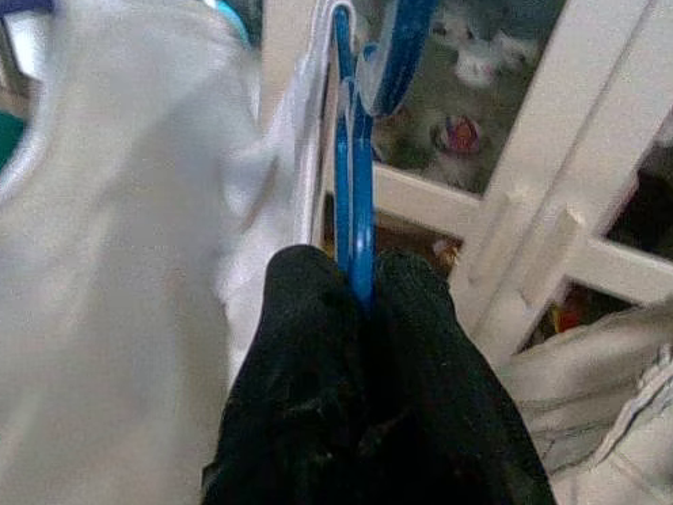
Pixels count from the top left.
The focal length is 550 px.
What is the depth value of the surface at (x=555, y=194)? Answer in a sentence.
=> The surface at (x=555, y=194) has a depth from the camera of 58.7 cm.
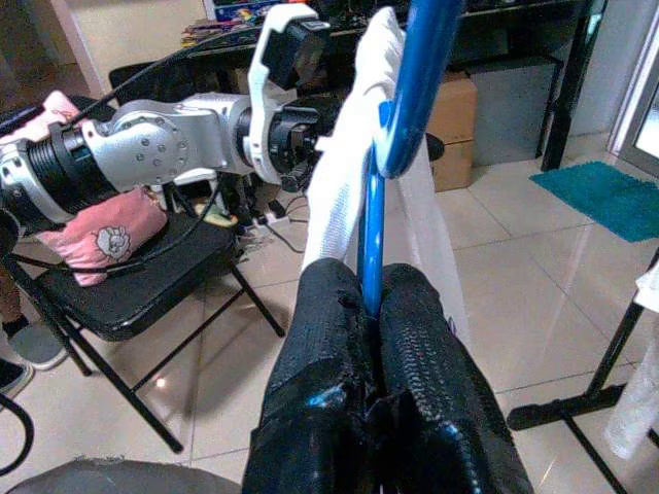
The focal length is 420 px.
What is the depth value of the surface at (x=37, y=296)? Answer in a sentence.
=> The surface at (x=37, y=296) has a depth from the camera of 90.3 cm.
